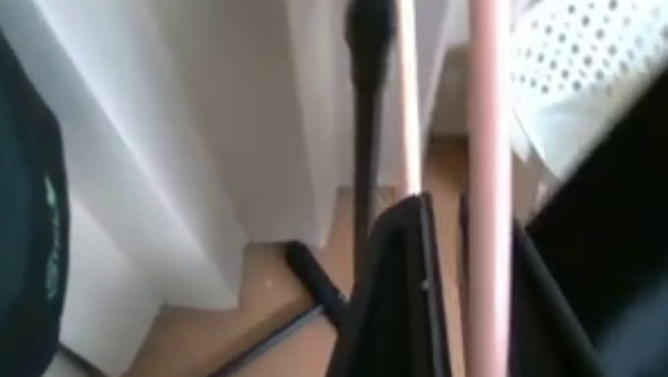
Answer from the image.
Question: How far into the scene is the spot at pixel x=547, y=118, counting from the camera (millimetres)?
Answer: 1301 millimetres

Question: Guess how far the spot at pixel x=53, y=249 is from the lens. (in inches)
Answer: 23.5 inches

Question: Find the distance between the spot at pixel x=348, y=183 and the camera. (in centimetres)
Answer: 124.6 centimetres

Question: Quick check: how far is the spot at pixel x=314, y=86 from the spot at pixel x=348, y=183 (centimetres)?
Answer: 40.1 centimetres

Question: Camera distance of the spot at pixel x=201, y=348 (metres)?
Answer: 1.200 metres

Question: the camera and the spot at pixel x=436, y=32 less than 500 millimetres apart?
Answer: no

